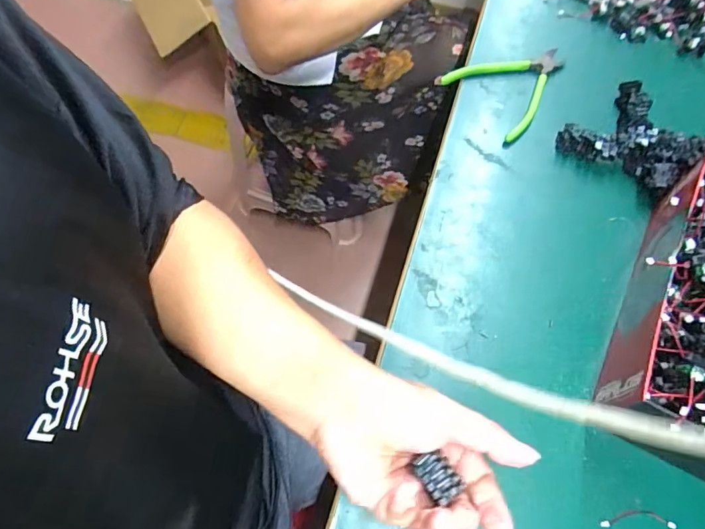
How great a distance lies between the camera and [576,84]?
531 mm

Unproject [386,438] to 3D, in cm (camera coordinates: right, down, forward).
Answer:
(2.1, 10.9, 29.8)

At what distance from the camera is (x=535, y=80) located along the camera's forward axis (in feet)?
1.76

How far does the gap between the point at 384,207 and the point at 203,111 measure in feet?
2.17

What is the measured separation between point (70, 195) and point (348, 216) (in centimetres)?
94.6

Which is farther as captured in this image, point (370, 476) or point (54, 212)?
point (370, 476)

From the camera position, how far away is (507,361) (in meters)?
0.41

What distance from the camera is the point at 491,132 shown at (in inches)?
20.12

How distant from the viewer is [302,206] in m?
1.14

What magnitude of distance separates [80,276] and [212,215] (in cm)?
16.7

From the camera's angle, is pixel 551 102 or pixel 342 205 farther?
pixel 342 205

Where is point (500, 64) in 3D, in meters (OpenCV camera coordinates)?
(0.172, -0.232, 0.549)

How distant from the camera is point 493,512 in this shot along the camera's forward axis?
0.29m

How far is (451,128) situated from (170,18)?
136.9cm

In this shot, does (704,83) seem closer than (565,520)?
No

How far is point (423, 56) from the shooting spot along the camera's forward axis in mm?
768

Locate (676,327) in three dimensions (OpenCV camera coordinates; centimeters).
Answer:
(24.9, 4.9, 36.1)

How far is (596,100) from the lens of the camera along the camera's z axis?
51.9cm

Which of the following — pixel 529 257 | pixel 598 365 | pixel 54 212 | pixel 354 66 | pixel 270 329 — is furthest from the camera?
pixel 354 66

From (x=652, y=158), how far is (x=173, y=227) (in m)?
0.44

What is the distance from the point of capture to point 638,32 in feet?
1.83

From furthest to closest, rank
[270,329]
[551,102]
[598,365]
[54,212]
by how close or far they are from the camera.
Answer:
[551,102] > [598,365] > [270,329] > [54,212]

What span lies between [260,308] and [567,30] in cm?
50.9
